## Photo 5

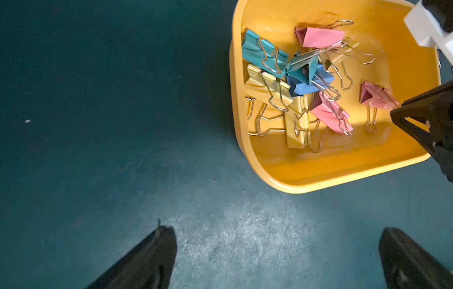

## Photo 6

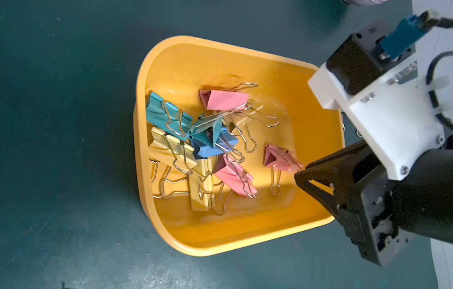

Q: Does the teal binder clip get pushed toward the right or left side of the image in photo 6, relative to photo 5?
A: Left.
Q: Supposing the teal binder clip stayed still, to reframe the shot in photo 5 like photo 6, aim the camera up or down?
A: Up.
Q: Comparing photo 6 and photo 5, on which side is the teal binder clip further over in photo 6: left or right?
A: Left.
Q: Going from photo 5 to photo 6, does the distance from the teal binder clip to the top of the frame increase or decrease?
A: Increase.
